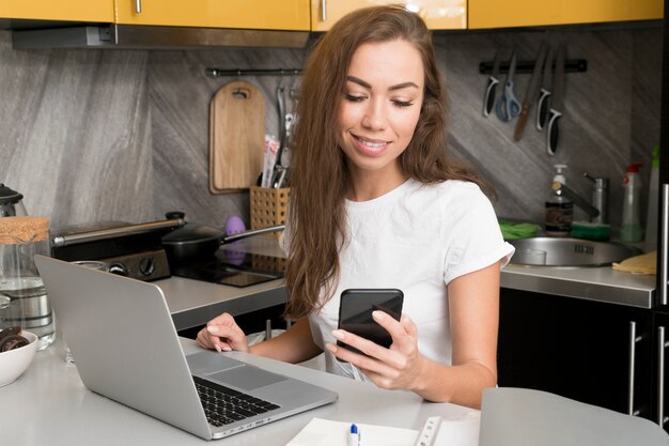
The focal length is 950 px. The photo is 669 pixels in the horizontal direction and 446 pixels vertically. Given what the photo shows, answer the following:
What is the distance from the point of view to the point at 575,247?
2.84 m

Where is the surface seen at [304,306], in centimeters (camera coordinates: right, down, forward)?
(-6, 15, 176)

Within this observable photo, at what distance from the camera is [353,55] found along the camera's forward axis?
5.35 feet

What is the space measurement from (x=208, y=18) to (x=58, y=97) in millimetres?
483

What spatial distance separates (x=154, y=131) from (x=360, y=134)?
1335 millimetres

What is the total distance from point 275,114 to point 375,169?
1450mm

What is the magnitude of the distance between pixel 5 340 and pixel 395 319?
656 mm

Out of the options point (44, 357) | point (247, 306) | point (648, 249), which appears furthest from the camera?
point (648, 249)

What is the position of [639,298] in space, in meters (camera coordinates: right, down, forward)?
(0.72, 0.18, 2.26)

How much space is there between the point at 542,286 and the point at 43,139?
137 cm

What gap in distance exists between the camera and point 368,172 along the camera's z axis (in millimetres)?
1766

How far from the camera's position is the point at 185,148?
2.90 meters

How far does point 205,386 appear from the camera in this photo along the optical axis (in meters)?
1.44

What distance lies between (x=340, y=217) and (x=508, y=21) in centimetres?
111

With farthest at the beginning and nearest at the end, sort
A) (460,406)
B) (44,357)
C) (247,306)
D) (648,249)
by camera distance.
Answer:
1. (648,249)
2. (247,306)
3. (44,357)
4. (460,406)

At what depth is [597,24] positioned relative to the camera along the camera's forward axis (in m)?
2.51

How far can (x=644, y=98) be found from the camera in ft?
9.23

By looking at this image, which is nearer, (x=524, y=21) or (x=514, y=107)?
(x=524, y=21)

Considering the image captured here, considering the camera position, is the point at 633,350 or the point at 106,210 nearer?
the point at 633,350

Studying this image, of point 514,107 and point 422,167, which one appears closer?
point 422,167

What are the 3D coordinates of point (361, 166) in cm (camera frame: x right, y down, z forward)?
(5, -10, 167)

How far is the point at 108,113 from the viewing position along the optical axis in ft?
8.85

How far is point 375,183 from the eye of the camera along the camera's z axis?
69.6 inches
